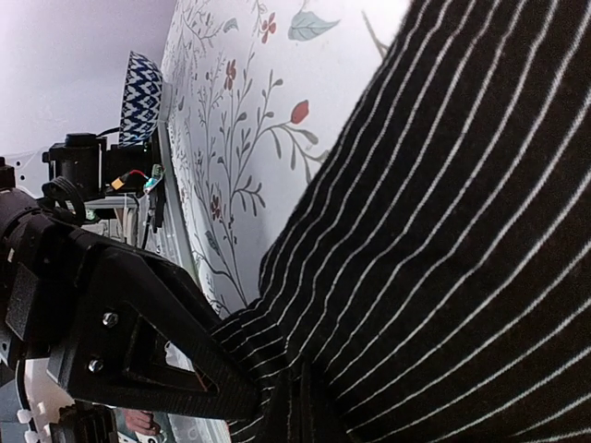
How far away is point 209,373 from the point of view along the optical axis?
10.5 centimetres

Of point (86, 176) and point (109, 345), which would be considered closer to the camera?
point (109, 345)

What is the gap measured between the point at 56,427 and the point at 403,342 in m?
0.173

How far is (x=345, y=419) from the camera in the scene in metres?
0.075

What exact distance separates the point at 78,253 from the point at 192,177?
14.2cm

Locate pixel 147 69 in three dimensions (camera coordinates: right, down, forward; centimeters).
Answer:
(-15.8, -15.8, 28.1)

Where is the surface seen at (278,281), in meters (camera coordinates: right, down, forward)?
(-0.007, 0.022, 0.110)

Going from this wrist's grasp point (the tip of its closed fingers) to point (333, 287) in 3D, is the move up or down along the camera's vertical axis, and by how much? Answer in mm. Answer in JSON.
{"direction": "up", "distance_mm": 34}

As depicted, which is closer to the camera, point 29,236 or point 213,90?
point 29,236

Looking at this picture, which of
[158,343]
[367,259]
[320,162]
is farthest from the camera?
[158,343]

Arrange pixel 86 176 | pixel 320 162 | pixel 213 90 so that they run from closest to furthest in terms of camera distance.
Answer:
pixel 320 162
pixel 213 90
pixel 86 176

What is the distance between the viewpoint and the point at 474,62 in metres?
0.046

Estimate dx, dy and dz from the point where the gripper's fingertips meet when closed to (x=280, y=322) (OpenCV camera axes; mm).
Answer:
(-7, -16, 15)

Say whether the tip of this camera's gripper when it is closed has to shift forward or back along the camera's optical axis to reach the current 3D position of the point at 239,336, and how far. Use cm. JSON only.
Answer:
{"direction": "forward", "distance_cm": 2.3}

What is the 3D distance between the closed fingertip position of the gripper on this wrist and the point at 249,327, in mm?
33

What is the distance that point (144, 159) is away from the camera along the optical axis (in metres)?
0.374

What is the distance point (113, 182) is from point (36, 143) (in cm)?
33.8

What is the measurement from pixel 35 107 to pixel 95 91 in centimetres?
13.0

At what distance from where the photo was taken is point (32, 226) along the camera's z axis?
0.288 feet

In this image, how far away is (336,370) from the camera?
80 millimetres

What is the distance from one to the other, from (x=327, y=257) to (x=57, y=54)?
1.957ft

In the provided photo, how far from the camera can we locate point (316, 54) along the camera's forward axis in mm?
95

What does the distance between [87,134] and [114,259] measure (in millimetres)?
309

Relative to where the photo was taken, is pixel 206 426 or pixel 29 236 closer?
pixel 29 236

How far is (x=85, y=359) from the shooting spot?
9.5cm

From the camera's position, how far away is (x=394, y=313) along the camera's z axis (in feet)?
0.211

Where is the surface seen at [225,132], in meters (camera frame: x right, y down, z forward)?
(-0.039, -0.048, 0.165)
